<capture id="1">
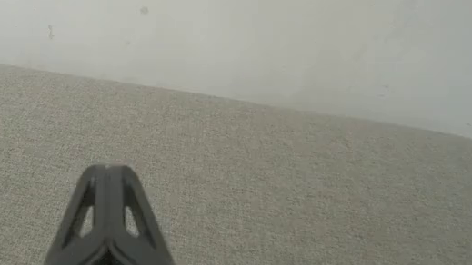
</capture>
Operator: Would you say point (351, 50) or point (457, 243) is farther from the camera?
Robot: Point (351, 50)
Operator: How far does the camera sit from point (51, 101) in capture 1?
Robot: About 39.7 cm
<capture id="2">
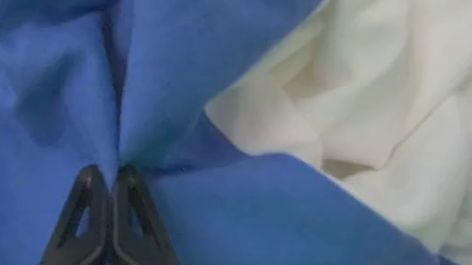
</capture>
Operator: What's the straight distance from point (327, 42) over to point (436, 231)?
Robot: About 5.4 cm
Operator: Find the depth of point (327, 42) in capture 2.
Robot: About 12.8 cm
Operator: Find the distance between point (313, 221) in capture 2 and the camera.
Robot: About 10.6 cm
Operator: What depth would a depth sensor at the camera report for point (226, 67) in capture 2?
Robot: About 9.9 cm
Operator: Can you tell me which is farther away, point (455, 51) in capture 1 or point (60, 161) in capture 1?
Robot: Point (455, 51) in capture 1
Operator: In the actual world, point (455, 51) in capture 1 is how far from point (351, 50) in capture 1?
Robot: About 11.5 cm
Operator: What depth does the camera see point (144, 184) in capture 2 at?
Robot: About 9.0 cm
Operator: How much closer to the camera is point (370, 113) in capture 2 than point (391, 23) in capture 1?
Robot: 44.9 cm
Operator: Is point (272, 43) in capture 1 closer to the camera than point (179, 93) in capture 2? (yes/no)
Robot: No
